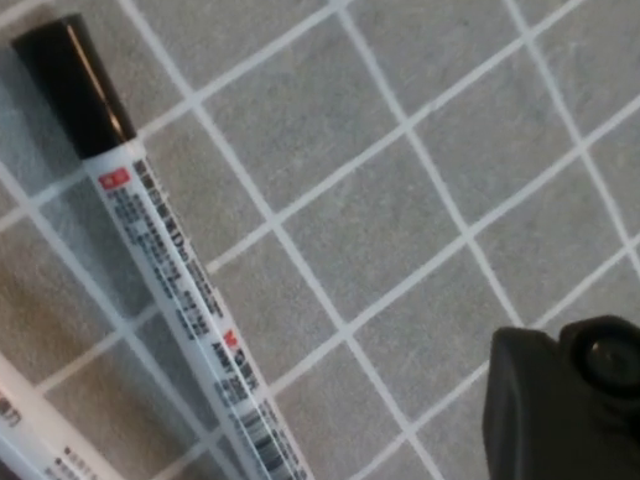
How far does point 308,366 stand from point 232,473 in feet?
0.114

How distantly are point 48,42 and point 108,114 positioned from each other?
0.76 inches

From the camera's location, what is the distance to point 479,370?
22.8 centimetres

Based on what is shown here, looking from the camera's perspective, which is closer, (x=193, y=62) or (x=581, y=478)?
(x=581, y=478)

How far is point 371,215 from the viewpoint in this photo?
0.210 metres

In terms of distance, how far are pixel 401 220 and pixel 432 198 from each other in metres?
0.012

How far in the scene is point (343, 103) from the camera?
0.667 ft

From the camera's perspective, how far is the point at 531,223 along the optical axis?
0.229 meters

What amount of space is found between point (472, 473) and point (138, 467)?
0.334 ft

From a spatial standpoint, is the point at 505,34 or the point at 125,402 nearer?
the point at 125,402

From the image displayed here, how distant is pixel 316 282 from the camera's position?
0.206m

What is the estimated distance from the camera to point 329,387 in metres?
0.211

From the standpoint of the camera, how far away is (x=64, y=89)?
0.165 m

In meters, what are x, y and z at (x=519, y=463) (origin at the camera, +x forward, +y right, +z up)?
(0.073, 0.019, -0.022)

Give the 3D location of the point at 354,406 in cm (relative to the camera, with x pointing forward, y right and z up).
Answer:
(21.4, 1.0, -4.7)

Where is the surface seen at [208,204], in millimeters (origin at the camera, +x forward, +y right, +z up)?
(193, -29, 9)

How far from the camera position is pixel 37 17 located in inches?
6.84

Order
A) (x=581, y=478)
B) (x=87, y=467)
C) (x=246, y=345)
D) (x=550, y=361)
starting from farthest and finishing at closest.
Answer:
(x=246, y=345) > (x=87, y=467) > (x=550, y=361) > (x=581, y=478)

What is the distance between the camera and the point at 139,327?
189 millimetres

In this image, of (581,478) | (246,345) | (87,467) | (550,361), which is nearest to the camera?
(581,478)

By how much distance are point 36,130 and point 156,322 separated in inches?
2.16

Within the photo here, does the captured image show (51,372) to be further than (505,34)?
No

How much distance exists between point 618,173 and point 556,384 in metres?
0.162
